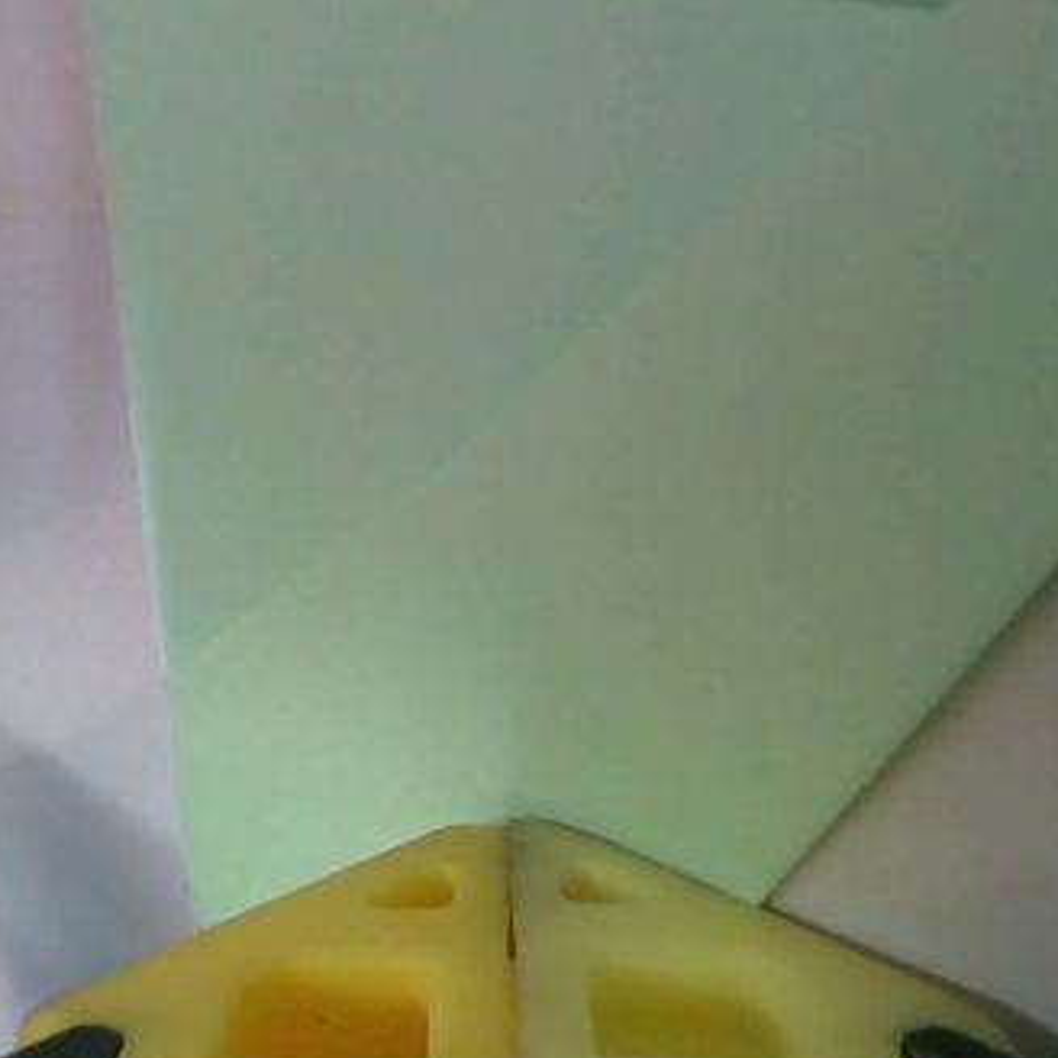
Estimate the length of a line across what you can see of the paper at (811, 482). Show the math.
Real size ≈ 2.6 cm
Edges: (642, 287), (968, 662)
Size in the image = √((968 − 642)² + (662 − 287)²) = 497 px
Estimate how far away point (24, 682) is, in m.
0.165
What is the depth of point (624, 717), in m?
0.082
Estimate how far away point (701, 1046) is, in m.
0.073
